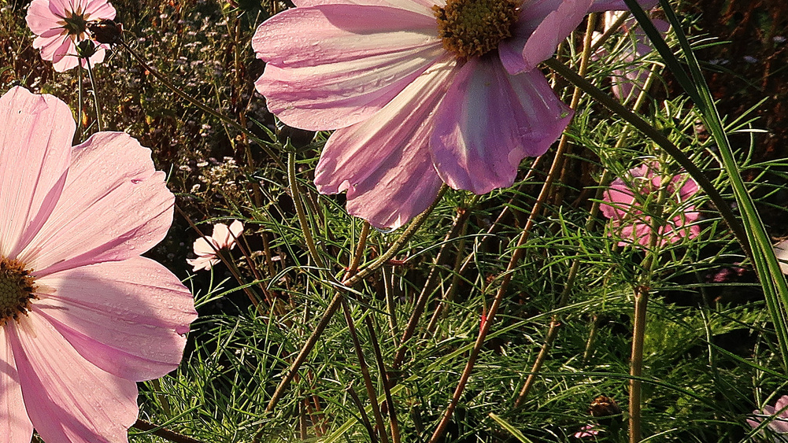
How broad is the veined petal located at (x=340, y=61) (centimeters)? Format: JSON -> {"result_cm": 2.0}
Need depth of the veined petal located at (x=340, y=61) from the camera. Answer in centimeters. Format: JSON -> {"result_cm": 20.2}
